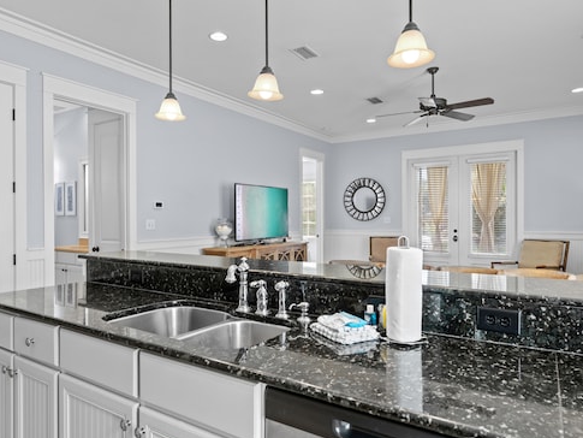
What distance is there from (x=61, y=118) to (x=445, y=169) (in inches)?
237

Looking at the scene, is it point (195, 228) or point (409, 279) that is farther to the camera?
point (195, 228)

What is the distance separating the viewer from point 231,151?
5495 mm

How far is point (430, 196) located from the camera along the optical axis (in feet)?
23.0

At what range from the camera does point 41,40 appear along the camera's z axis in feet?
10.9

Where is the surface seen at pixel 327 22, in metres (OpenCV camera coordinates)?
(0.28, -1.55, 3.28)

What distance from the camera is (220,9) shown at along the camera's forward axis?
3054mm

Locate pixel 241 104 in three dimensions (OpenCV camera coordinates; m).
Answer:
(-0.68, -1.54, 5.55)

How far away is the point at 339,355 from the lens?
1211 millimetres

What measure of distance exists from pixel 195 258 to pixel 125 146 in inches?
89.7

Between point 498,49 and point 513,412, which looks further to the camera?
point 498,49

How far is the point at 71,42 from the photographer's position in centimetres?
349

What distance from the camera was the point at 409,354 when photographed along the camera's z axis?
1.23 meters

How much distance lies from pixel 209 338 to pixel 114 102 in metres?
3.16

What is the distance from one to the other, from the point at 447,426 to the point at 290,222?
5.93m

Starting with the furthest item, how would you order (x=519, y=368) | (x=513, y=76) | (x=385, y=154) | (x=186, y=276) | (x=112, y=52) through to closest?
(x=385, y=154) → (x=513, y=76) → (x=112, y=52) → (x=186, y=276) → (x=519, y=368)

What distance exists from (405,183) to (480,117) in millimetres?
1496

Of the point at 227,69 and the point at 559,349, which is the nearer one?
the point at 559,349

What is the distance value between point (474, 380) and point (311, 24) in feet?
9.89

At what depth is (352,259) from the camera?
7.71 m

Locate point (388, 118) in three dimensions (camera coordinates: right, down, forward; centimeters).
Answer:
(148, -153, 641)

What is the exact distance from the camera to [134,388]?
1335 millimetres

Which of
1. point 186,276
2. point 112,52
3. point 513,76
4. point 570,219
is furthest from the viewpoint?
point 570,219
